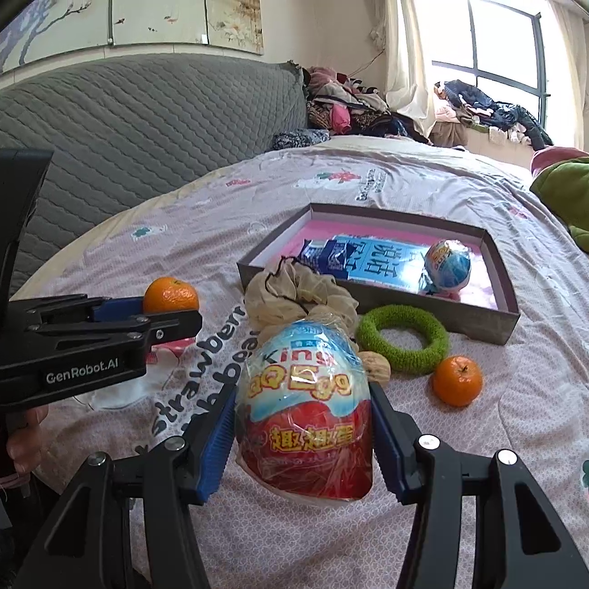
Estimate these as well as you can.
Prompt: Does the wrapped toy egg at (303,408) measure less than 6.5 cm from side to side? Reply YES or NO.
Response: YES

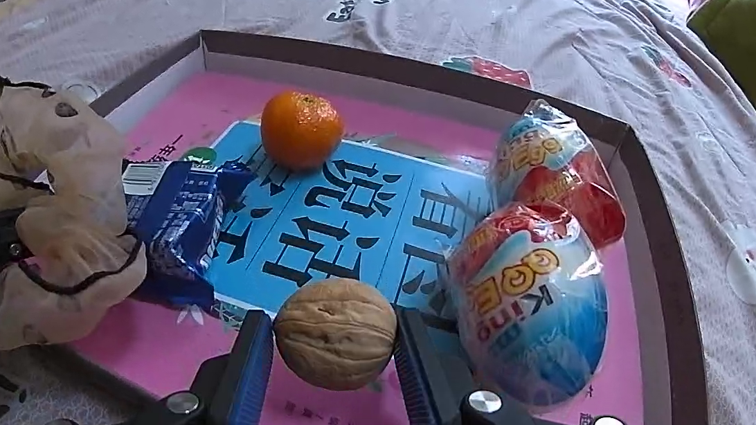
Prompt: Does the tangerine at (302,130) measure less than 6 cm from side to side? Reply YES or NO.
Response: YES

